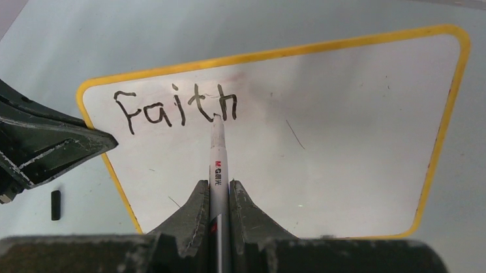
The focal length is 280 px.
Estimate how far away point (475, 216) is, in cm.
29.8
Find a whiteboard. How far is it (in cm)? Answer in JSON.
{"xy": [334, 107], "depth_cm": 22.2}
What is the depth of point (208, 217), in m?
0.106
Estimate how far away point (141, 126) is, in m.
0.249
